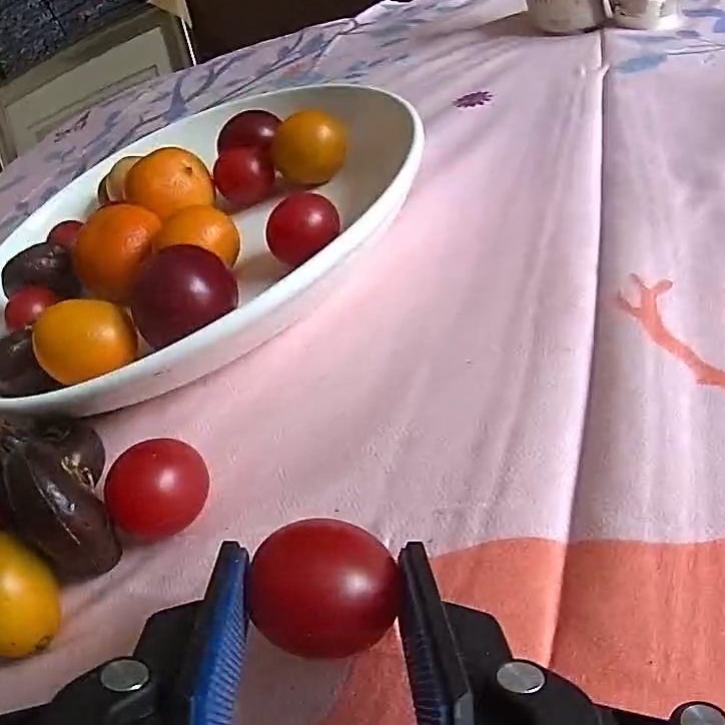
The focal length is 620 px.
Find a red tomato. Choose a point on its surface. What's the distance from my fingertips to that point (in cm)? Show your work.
Where the fingertips would meet: pixel (330, 576), depth: about 12.9 cm
Red tomato: pixel (323, 587), depth: about 10.8 cm
Ahead = object depth - fingertip depth = 10.8 - 12.9 = -2.1 cm
Right of the fingertips: about -0.1 cm
Down from the fingertips: about -0.4 cm
Straight-line distance = sqrt(ahead^2 + right^2 + down^2) = sqrt((-2.1)^2 + (-0.1)^2 + (-0.4)^2) = 2.1 cm
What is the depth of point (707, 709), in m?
0.065
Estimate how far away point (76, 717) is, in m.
0.069
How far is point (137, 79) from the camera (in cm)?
123.6
